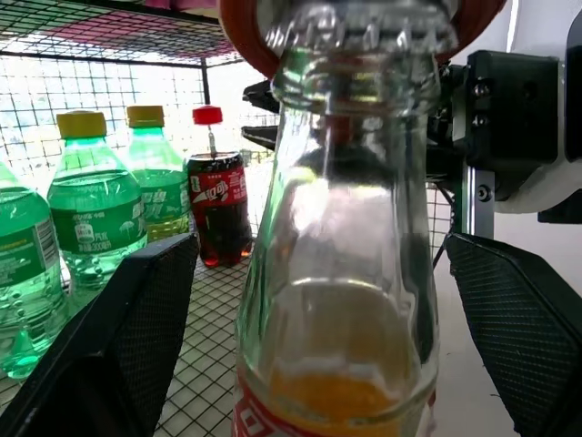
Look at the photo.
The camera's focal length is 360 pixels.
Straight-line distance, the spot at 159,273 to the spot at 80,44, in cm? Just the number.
29.8

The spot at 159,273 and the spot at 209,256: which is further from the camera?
spot at 209,256

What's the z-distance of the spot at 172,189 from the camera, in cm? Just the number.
32.0

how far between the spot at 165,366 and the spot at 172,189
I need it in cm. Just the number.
26.4

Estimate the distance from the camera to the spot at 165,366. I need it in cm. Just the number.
7.4

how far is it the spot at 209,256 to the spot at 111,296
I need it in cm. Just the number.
31.5

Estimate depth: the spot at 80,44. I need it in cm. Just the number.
28.6

